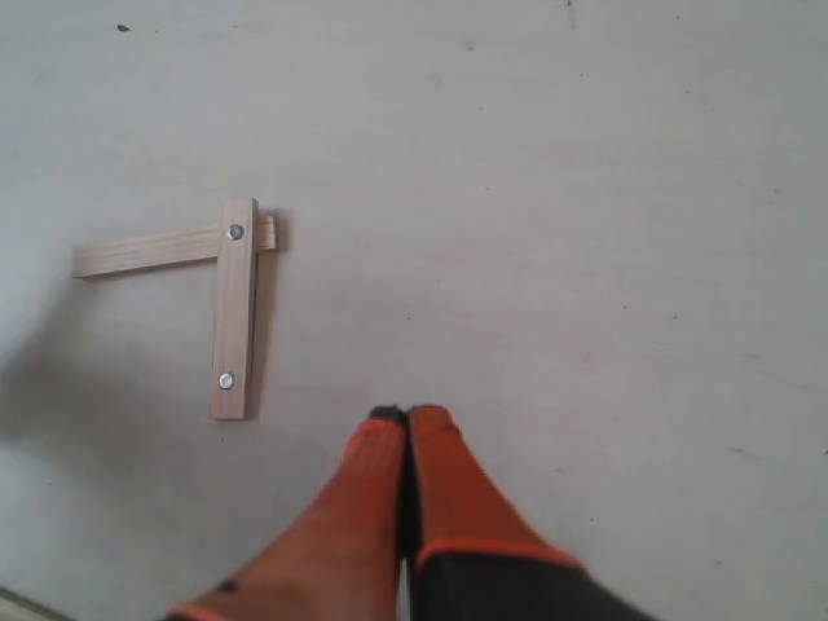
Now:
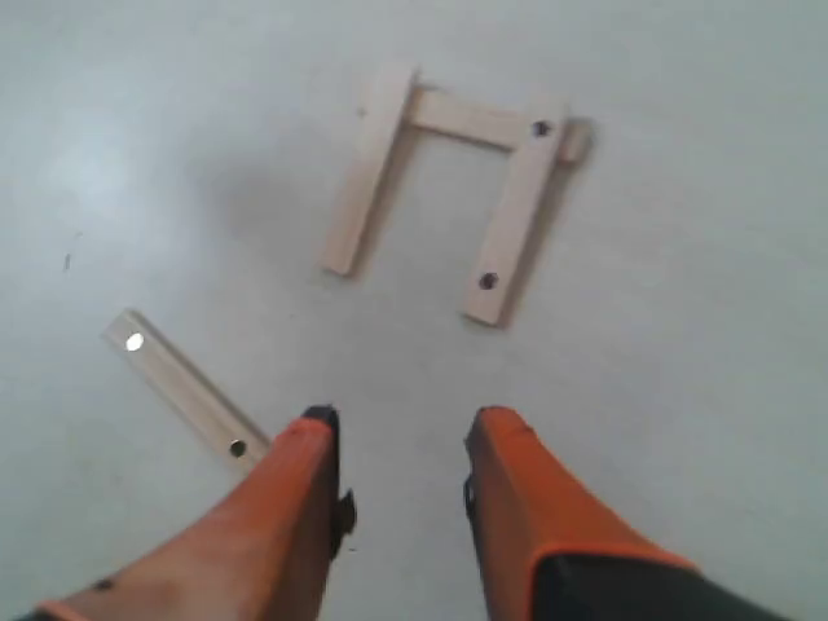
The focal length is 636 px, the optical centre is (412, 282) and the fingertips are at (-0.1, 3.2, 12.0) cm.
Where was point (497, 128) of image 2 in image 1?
[202, 244]
